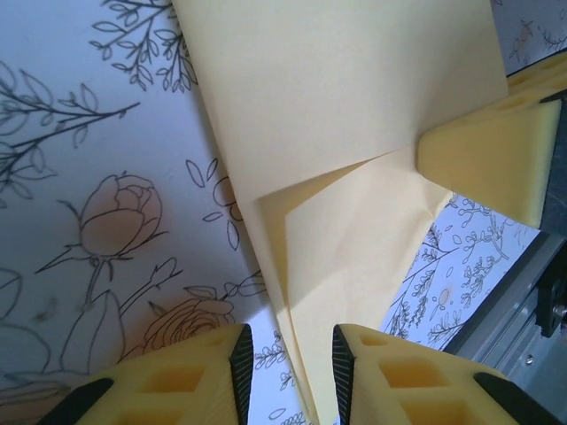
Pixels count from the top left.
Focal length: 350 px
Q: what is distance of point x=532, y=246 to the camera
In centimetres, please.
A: It's roughly 25.6 centimetres from the lens.
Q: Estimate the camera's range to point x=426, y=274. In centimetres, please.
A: Its depth is about 16.3 centimetres.
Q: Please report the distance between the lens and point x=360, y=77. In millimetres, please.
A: It's about 103 millimetres away.
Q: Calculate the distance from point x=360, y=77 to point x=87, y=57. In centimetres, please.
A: Best guess: 7.2 centimetres.
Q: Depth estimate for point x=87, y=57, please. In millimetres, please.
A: Roughly 65 millimetres from the viewpoint.
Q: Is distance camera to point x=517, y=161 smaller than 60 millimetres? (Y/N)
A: N
